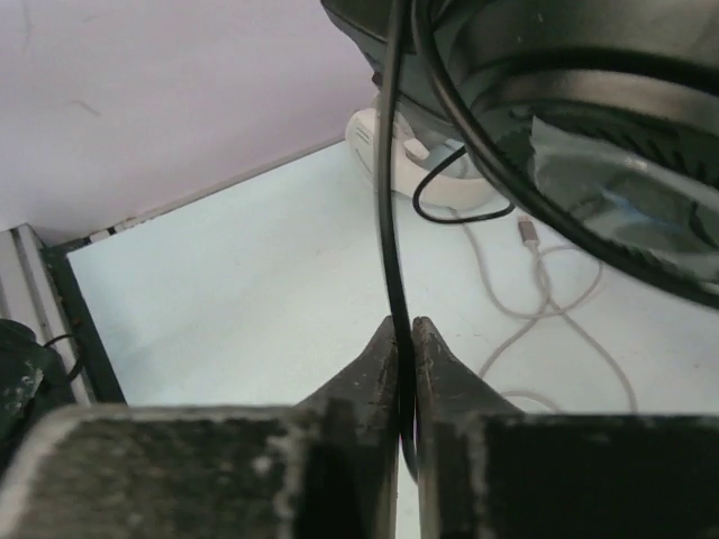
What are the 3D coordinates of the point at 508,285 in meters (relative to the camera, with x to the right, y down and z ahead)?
(0.164, 0.018, 0.519)

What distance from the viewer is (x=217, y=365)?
0.48 m

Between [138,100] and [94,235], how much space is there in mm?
174

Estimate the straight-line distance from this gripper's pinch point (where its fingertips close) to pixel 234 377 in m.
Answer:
0.36

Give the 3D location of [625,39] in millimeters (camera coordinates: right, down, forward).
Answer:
(42, -37, 73)

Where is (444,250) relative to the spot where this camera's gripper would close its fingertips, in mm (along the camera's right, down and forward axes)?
(85, -40, 411)

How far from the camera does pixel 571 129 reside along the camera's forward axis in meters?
0.09

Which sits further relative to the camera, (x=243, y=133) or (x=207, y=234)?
(x=243, y=133)

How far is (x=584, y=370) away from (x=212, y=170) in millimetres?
561

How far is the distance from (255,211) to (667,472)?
616 mm

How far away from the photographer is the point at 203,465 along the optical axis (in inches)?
1.31

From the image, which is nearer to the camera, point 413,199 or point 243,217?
point 413,199

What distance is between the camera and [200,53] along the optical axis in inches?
24.00

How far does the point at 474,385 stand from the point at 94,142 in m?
0.65

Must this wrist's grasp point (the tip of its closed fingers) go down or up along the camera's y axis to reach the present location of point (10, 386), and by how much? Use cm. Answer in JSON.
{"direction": "down", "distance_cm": 6.2}

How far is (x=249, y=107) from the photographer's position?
0.69 meters

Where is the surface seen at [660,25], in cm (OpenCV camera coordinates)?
(4.6, -3.8, 7.0)

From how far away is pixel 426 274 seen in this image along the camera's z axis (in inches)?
21.17

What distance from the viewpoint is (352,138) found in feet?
2.00

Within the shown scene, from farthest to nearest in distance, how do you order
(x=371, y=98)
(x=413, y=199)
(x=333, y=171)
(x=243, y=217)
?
(x=371, y=98)
(x=333, y=171)
(x=243, y=217)
(x=413, y=199)

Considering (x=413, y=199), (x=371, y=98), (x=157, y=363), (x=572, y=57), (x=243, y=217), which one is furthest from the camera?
(x=371, y=98)

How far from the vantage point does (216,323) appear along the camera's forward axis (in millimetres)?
512

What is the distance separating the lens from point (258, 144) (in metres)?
0.74

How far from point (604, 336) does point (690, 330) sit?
0.09 metres

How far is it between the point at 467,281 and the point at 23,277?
49.3 centimetres

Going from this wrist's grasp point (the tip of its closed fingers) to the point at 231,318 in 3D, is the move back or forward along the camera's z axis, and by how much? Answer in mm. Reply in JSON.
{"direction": "forward", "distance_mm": 368}
